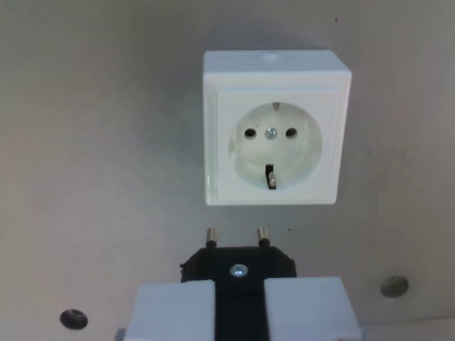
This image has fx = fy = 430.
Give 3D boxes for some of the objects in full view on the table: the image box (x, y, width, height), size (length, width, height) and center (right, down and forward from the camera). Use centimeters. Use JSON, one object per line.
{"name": "white power socket", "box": [203, 50, 148, 155], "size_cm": [6.1, 5.9, 5.1], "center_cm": [1.9, -2.3, 20.4]}

